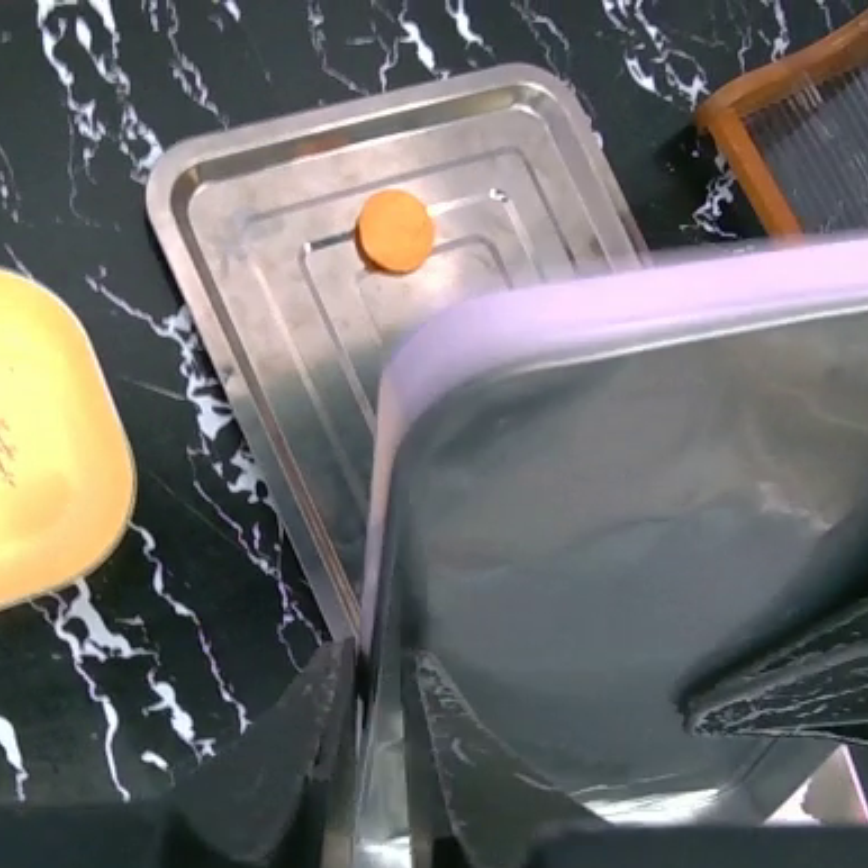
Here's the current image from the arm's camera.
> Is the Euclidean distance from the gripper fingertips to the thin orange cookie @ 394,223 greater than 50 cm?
No.
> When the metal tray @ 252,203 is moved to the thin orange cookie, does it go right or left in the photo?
right
